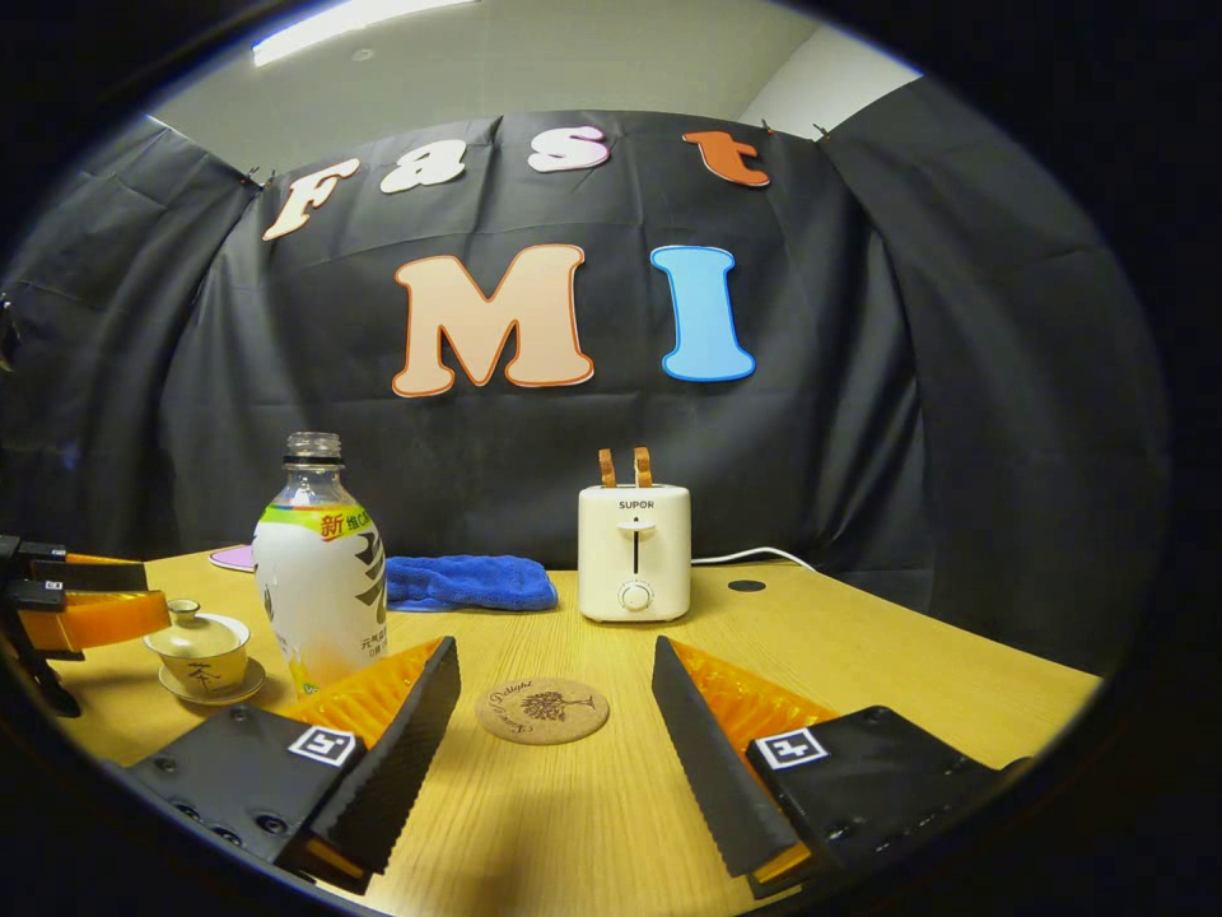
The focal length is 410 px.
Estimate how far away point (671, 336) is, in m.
0.67
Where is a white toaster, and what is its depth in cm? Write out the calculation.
Position in the image: (630, 517)
Edge pixels: (578, 552), (690, 552)
Apparent span = 690 - 578 = 112 px
Actual span ≈ 12.1 cm
Distance = focal length * actual span / apparent span = 410 * 12.1 / 112 = 44.3 cm
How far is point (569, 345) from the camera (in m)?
0.71
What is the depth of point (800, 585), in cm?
50.1
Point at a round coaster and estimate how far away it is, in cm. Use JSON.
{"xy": [533, 711], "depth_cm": 23.4}
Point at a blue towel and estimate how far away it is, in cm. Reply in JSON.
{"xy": [432, 583], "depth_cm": 47.5}
